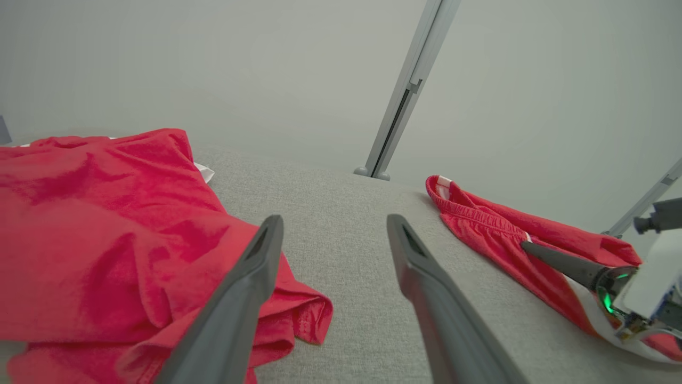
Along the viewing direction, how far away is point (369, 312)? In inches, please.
7.8 inches
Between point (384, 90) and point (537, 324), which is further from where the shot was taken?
point (384, 90)
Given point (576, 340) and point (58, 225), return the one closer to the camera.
point (58, 225)
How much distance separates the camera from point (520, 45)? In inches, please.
23.9 inches
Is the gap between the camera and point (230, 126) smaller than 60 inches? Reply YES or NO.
YES
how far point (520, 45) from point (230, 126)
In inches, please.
28.9 inches
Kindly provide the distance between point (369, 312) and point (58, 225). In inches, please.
7.7 inches
